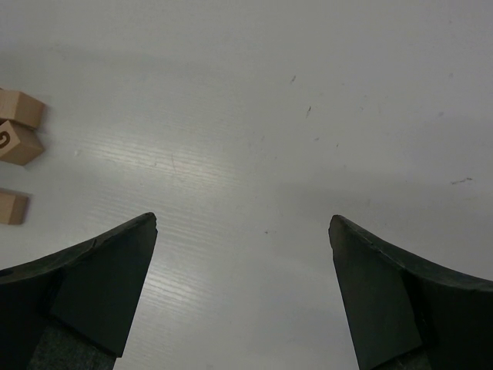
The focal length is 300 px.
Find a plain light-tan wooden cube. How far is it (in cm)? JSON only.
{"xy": [21, 146], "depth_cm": 29.1}
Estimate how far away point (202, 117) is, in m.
0.301
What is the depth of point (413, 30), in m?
0.288
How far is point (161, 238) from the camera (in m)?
0.288
